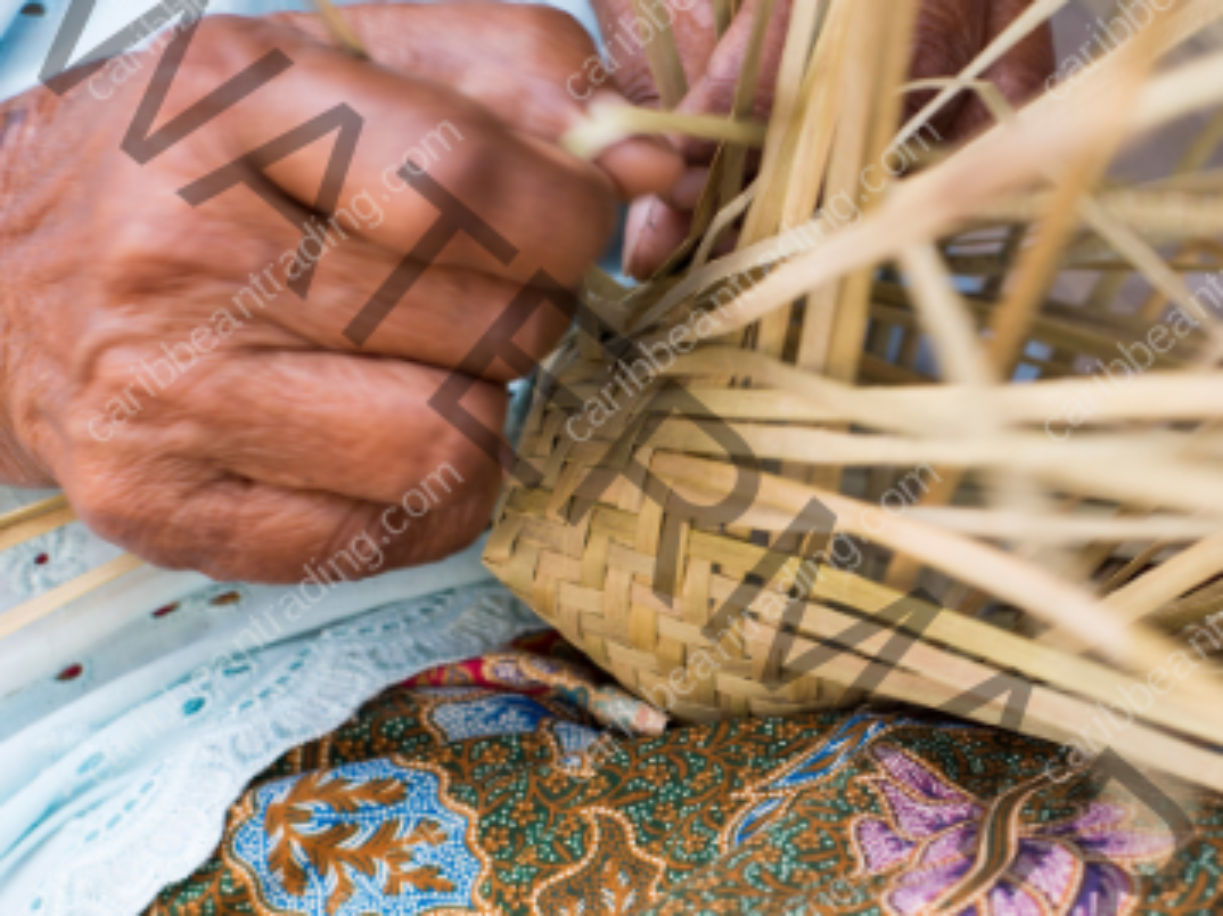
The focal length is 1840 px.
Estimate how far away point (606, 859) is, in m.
0.304
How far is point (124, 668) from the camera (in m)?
0.364
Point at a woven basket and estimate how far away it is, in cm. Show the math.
Location: (643, 555)
Opposite edges: (534, 391), (763, 712)
Apparent size = sqrt((763 - 534)**2 + (712 - 391)**2) = 394 px
True size ~ 6.7 cm
Depth = focal length * true size / apparent size = 1840 * 6.7 / 394 = 31.3 cm
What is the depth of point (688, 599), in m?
0.300
